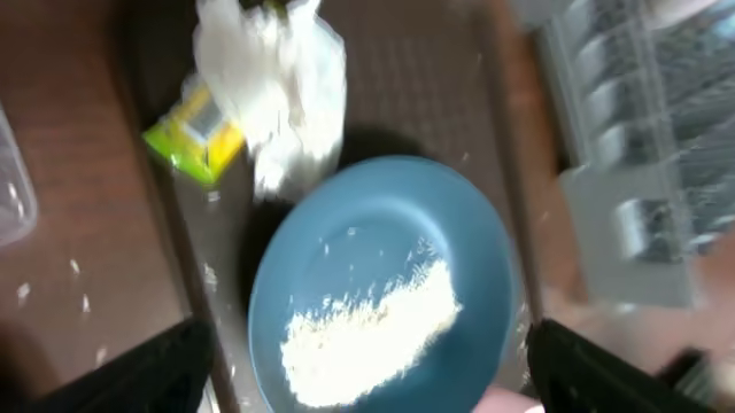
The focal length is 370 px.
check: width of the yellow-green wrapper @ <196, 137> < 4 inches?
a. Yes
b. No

a. Yes

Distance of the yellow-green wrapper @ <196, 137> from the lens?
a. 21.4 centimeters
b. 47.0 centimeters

a. 21.4 centimeters

